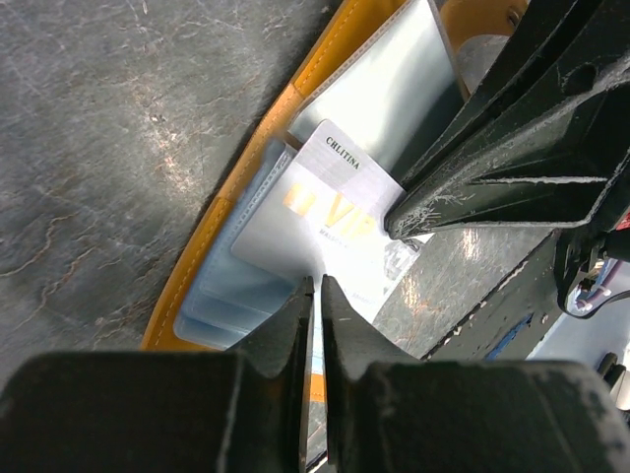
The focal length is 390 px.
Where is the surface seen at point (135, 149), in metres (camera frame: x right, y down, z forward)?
(-0.052, -0.025, 0.106)

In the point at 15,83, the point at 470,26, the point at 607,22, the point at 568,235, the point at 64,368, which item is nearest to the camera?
the point at 64,368

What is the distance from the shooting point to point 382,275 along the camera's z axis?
0.170m

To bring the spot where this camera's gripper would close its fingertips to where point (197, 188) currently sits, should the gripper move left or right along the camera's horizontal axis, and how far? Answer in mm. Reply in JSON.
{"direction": "left", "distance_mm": 37}

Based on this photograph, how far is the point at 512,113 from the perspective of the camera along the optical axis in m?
0.128

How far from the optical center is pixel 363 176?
14.4cm

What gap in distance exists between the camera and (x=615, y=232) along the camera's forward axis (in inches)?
14.45

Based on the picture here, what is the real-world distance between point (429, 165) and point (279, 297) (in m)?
0.076

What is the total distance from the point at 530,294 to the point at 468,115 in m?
0.240

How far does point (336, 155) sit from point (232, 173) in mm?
36

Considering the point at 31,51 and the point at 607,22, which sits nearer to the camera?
the point at 31,51

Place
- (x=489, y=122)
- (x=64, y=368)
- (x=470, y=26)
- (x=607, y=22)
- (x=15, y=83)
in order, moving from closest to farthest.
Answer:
(x=64, y=368), (x=15, y=83), (x=607, y=22), (x=489, y=122), (x=470, y=26)

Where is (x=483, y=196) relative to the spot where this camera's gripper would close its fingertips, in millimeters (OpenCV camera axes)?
(67, -36, 3)

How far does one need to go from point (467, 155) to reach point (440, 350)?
15.8 centimetres

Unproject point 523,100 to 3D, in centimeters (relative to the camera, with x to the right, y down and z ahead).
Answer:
(6.6, -4.5, 12.6)

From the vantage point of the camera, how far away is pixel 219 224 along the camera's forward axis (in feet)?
0.409

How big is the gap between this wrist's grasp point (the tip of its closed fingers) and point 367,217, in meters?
0.035

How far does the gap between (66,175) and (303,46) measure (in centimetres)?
8.4

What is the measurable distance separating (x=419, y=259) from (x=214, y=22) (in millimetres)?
150

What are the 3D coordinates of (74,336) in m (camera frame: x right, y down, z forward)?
(-0.071, 0.028, 0.110)

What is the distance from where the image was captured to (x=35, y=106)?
0.090 meters

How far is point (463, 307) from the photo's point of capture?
0.259 metres

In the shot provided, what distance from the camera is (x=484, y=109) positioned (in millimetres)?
135

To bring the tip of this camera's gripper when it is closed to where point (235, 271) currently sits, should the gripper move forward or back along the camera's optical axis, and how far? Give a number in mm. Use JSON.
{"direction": "back", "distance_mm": 20}

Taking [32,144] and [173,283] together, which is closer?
[32,144]

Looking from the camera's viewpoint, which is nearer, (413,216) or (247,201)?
(247,201)

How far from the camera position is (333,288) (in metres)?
0.130
